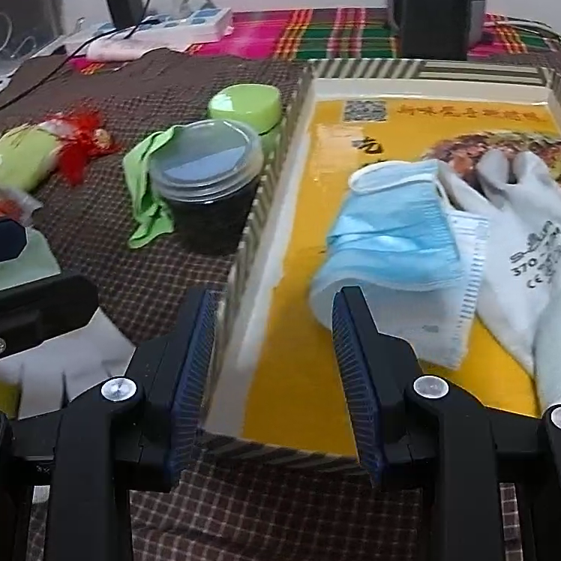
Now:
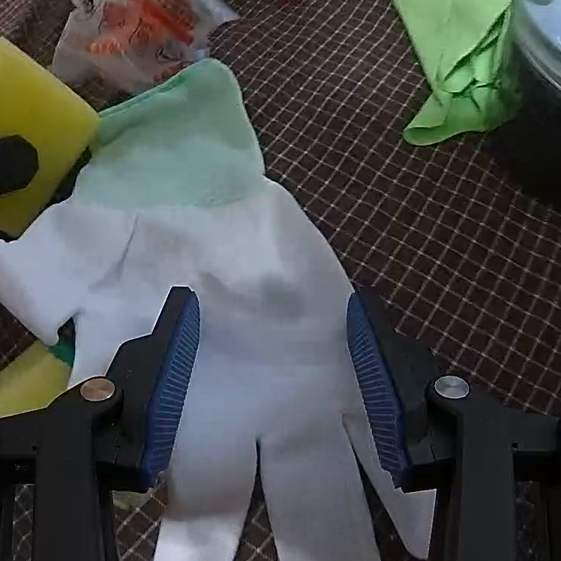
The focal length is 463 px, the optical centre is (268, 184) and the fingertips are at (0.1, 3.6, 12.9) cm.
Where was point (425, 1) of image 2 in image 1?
[132, 171]
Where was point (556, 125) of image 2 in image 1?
[189, 215]
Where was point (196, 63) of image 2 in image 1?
[26, 233]
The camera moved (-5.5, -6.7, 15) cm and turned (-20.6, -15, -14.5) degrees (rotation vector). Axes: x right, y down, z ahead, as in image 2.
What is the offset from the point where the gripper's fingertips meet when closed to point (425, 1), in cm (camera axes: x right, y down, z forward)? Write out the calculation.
In image 1: (132, 171)
Lens distortion: too large to triangulate
Estimated depth ≈ 16.3 cm
Right of the camera ≈ 6.1 cm
Down from the camera ≈ -7.1 cm
Offset = (right, down, depth) − fingertips = (6.1, -7.1, 16.3) − (0.1, 3.6, 12.9) = (6.0, -10.7, 3.4) cm
Would the fingertips close on that exact spot? no
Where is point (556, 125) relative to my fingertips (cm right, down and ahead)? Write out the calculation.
In image 1: (189, 215)
Lens distortion: too large to triangulate
Estimated depth ≈ 11.4 cm
Right of the camera ≈ 8.3 cm
Down from the camera ≈ -1.7 cm
Offset = (right, down, depth) − fingertips = (8.3, -1.7, 11.4) − (0.1, 3.6, 12.9) = (8.2, -5.3, -1.5) cm
Would the fingertips close on that exact spot? no
